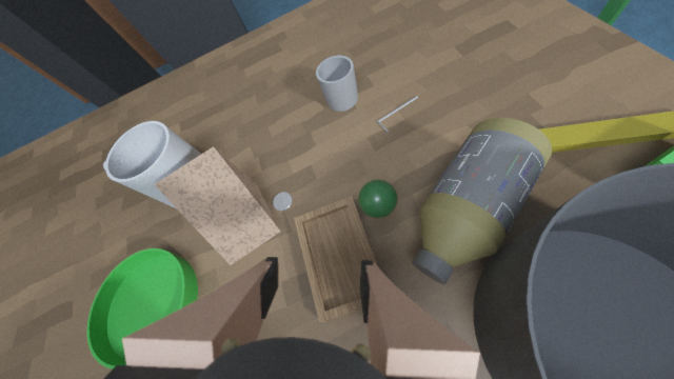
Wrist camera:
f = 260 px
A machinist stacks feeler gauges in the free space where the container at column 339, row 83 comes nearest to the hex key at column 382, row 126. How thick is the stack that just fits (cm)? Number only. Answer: 4.4
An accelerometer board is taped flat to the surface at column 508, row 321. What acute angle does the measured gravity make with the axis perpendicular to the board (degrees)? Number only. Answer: 88
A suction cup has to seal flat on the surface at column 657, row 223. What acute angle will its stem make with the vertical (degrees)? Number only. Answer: 88
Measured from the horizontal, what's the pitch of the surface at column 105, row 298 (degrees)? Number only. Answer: 84
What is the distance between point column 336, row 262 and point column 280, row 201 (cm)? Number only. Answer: 10.3
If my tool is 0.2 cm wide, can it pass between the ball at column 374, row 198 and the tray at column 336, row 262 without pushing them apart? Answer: yes
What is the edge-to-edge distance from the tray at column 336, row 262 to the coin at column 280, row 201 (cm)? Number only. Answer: 2.3
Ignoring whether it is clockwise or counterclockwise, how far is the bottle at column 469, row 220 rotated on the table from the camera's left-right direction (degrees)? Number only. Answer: 52
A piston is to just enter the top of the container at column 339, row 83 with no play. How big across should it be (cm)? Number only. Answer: 4.1
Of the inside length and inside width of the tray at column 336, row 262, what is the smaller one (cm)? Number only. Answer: 5.2
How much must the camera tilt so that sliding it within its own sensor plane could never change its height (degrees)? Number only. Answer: 28
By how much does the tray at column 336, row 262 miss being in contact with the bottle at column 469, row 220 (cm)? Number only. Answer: 3.1
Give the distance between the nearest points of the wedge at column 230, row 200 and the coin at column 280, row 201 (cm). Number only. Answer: 0.7
